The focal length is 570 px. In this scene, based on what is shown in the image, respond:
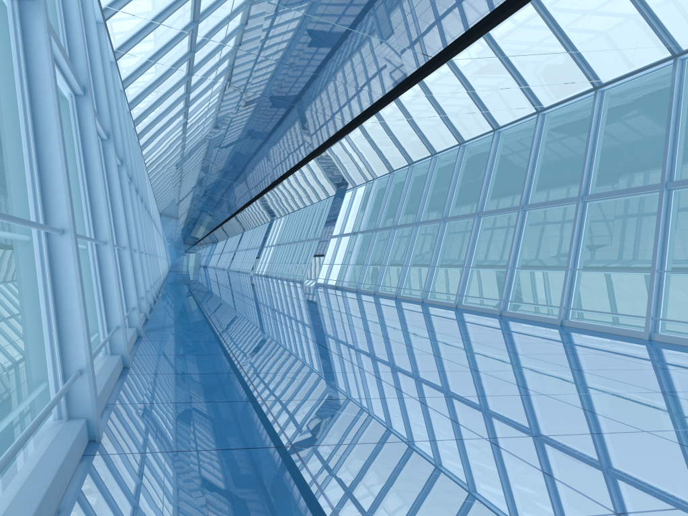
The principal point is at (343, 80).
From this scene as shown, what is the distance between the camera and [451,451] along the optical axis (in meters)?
2.71

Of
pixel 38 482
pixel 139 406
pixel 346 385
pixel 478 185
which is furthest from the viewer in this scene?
pixel 478 185

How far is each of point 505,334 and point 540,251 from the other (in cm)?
3363

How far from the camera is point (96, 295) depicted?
1619 inches

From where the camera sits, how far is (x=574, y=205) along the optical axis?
41.8m

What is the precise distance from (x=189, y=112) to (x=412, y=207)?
1071 inches

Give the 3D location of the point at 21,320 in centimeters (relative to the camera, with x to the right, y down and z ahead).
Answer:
(-826, 614, 1458)

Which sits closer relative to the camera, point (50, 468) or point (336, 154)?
point (50, 468)

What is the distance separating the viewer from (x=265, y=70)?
9.68 meters

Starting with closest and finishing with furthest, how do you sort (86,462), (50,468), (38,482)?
(38,482) → (50,468) → (86,462)

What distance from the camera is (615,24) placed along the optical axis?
731cm

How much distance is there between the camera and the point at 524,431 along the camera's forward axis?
3.12 m

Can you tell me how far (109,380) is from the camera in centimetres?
365

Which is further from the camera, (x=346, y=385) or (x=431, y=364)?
(x=431, y=364)

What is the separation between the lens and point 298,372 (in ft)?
15.0

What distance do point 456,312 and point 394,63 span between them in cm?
677

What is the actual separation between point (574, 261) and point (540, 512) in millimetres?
9128

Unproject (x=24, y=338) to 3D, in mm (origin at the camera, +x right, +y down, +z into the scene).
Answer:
(-8174, 6607, 14555)

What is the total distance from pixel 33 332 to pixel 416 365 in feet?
41.2

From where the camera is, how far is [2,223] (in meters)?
17.3

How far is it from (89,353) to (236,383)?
5.32ft

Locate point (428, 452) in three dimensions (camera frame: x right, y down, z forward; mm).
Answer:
(398, 1754, 2683)

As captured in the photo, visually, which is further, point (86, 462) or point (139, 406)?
point (139, 406)
